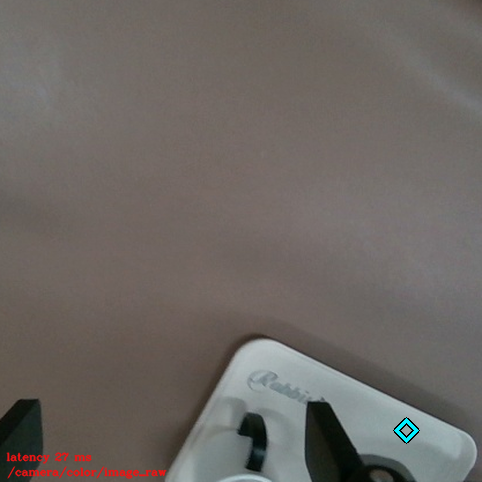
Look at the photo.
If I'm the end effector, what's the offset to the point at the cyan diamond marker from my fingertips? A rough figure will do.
Right by 241 mm, down by 164 mm, forward by 325 mm.

